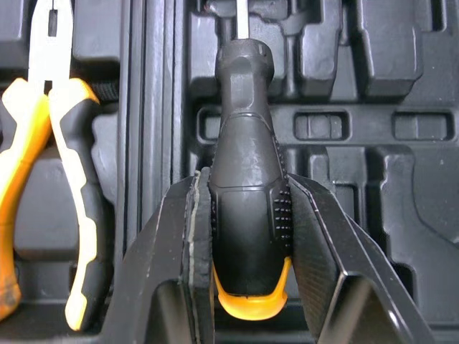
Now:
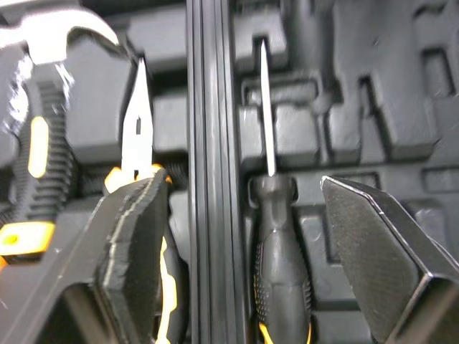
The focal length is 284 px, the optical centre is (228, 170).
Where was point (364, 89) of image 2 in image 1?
[345, 9]
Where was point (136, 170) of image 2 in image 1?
[48, 81]
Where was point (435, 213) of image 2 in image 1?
[405, 159]
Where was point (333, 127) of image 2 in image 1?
[304, 51]
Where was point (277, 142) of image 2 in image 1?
hidden
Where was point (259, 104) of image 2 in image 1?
[219, 13]
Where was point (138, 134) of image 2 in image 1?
[51, 36]
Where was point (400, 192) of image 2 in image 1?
[368, 136]
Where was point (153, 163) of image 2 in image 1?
[73, 75]
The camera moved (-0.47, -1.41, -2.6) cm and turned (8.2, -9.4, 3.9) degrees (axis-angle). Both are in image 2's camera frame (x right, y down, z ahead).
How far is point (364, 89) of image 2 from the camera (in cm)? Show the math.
Same point in image 1: (345, 9)
Lens distortion: small
Without the rotation = (345, 9) rotated by (-8.2, 9.4, -3.9) degrees = (383, 40)
Parallax in y = 40 - 89 = -49 px
Pixels from centre = 40 - 170 = -130 px
Depth = (focal length · move down - pixels from centre · move ahead) / parallax = (284 · (-1.41) - (-130) · (-2.6)) / (-49) = (-400.44 - 338) / (-49) = -738.44 / (-49) = 15.1 cm
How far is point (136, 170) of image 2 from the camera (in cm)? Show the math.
Same point in image 1: (48, 81)
Lens distortion: small
Without the rotation = (48, 81) rotated by (-8.2, 9.4, -3.9) degrees = (108, 139)
Parallax in y = 139 - 170 = -31 px
Pixels from centre = 139 - 170 = -31 px
Depth = (focal length · move down - pixels from centre · move ahead) / parallax = (284 · (-1.41) - (-31) · (-2.6)) / (-31) = (-400.44 - 80.6) / (-31) = -481.04 / (-31) = 15.5 cm
